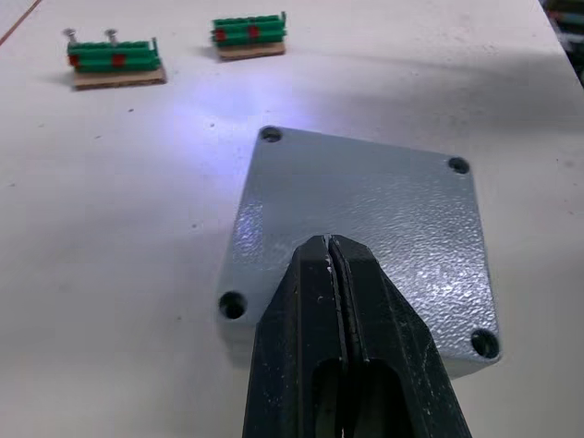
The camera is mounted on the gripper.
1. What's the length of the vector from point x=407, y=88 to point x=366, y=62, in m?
0.034
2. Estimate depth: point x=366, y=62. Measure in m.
0.243
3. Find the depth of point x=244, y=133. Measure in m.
0.199
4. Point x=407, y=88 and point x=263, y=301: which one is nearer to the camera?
point x=263, y=301
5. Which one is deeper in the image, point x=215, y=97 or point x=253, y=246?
point x=215, y=97
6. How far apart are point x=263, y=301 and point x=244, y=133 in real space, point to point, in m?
0.128
